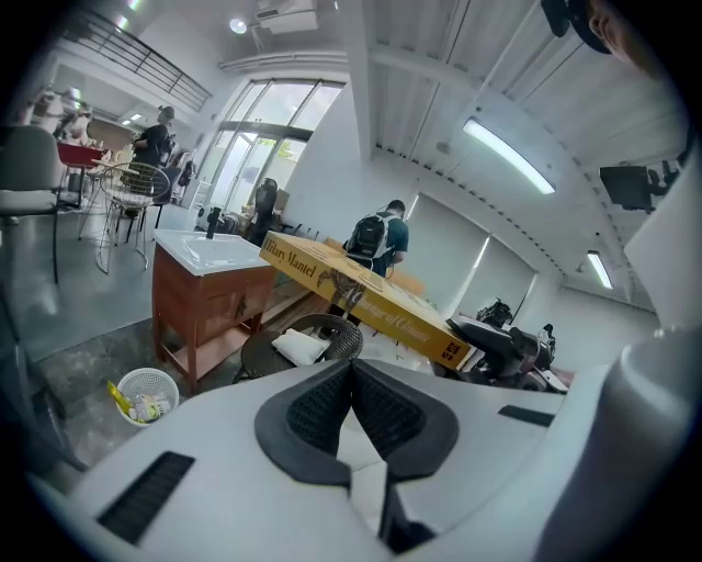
Prompt: depth of the book
[feet]
Response: About 0.5 ft.

Prompt: Need depth of pixel (309, 130) from the camera. [feet]
Response: Pixel (309, 130) sits about 10.3 ft away.

Prompt: Work out how far pixel (425, 218) is from pixel (468, 161). [feet]
Response: roughly 4.2 ft

